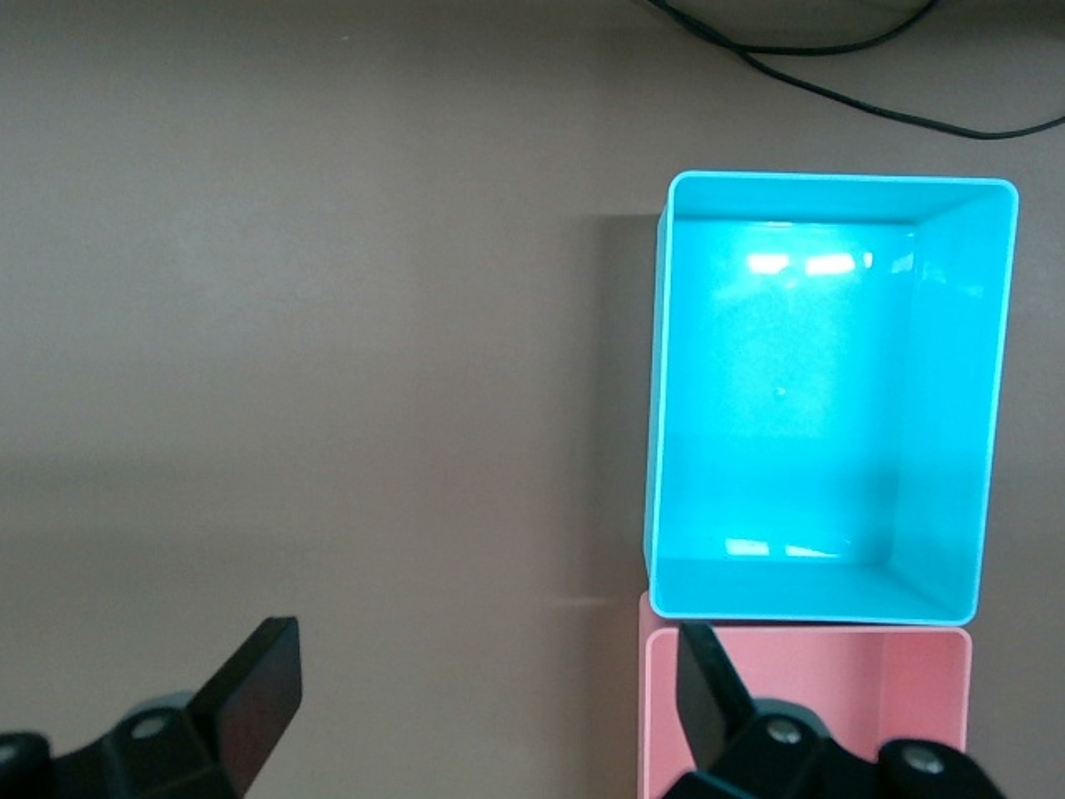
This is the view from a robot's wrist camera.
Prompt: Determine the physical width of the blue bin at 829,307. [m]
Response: 0.243 m

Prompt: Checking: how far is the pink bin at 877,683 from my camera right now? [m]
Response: 0.579 m

